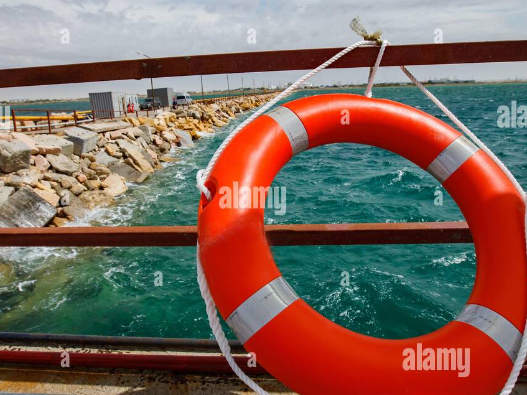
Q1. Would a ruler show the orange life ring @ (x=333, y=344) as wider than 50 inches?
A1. No

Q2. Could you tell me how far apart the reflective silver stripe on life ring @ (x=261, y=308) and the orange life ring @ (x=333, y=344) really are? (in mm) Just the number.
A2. 157

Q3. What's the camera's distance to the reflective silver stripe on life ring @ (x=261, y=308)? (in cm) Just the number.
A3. 91.2

